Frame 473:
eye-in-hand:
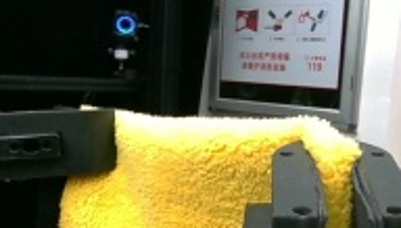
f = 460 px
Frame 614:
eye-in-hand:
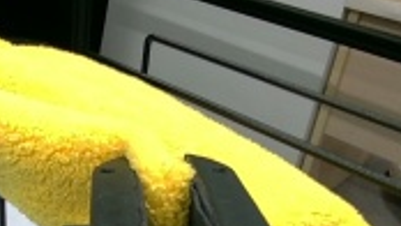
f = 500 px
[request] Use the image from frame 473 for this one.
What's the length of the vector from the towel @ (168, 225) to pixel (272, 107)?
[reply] Roughly 1.49 m
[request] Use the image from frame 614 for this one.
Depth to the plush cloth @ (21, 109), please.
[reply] Roughly 0.13 m
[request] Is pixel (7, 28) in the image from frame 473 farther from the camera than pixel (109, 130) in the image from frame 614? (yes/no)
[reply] Yes
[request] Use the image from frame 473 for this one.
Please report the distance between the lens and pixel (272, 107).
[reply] Roughly 1.62 m
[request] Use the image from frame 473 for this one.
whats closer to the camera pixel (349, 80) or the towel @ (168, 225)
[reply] The towel @ (168, 225)
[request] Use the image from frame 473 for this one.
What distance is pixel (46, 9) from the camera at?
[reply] Roughly 1.44 m
